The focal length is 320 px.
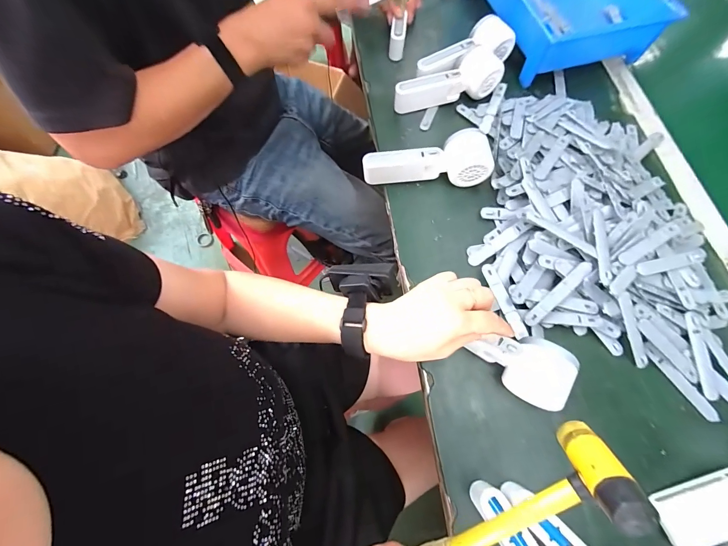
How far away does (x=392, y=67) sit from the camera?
1.771ft

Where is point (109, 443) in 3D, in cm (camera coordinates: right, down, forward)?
(-15.7, 10.5, 19.5)

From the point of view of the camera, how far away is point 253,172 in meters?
0.622

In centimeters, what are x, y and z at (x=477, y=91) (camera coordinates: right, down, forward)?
(17.7, -28.3, 49.1)

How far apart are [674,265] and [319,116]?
2.394 feet

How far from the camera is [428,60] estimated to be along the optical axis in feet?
1.619

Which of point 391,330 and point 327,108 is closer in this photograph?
point 391,330

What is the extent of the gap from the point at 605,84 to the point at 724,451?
53.8 cm

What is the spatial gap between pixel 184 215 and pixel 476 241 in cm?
124.9

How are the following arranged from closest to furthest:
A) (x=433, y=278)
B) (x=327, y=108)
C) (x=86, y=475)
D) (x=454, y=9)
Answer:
(x=86, y=475) < (x=433, y=278) < (x=454, y=9) < (x=327, y=108)

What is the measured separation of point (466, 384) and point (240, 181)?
0.548m

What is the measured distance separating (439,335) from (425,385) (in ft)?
0.295

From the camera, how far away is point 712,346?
361 mm

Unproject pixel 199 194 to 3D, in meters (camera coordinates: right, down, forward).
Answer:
(-0.350, -0.166, 0.673)

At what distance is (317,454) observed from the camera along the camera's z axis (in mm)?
483

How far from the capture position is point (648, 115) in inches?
19.27

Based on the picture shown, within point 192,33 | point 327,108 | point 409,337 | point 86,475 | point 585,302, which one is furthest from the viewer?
point 327,108

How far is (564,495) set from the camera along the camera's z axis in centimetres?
20.2

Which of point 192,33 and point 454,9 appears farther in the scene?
point 454,9

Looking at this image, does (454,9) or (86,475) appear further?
(454,9)

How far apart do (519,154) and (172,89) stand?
453 millimetres

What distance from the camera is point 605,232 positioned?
36.7 centimetres

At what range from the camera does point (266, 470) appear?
23.1 cm
